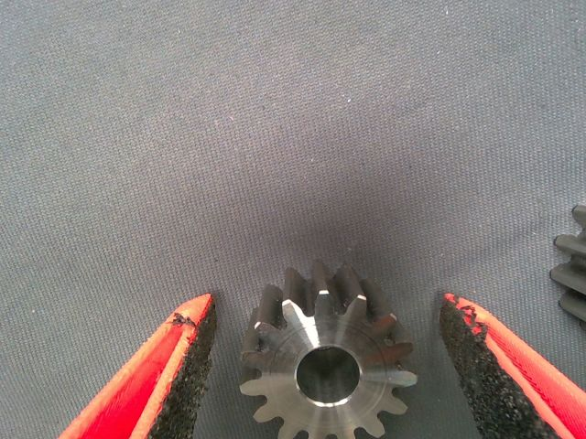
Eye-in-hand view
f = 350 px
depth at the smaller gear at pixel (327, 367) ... 0.09 m
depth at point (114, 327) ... 0.10 m
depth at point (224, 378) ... 0.11 m
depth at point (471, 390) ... 0.08 m
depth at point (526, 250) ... 0.10 m
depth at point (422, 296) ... 0.10 m
